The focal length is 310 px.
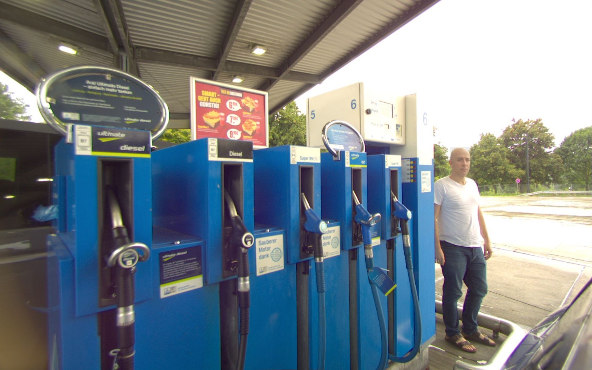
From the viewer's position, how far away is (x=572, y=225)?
11.0 meters

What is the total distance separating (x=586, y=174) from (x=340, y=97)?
69049mm

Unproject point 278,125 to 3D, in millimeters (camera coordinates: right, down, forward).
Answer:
(-68, -278, 1596)

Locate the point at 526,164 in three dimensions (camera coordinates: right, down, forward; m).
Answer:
(38.43, -2.65, 50.26)

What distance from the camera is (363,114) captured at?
1955mm

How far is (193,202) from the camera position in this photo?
2380mm

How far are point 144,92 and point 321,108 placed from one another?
4.43 ft

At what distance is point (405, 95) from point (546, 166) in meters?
61.6

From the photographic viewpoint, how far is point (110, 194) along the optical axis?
1504mm

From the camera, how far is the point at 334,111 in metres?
2.04

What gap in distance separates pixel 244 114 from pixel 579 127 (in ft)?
226

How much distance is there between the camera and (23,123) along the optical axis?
1899 mm

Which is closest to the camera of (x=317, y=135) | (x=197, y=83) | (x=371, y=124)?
(x=197, y=83)

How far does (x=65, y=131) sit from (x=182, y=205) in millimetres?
893

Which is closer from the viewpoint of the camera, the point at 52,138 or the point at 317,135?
the point at 317,135

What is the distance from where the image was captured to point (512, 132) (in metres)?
49.8

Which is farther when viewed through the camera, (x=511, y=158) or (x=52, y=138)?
(x=511, y=158)

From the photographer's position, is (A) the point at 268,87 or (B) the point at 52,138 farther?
(B) the point at 52,138

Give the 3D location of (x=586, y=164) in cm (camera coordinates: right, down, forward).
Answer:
(4552, -246, 4723)

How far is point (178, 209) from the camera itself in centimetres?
238

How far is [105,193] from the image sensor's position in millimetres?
1433

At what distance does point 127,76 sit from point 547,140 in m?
62.0

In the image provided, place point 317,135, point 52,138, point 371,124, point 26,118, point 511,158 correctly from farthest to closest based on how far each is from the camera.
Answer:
point 511,158, point 52,138, point 26,118, point 371,124, point 317,135
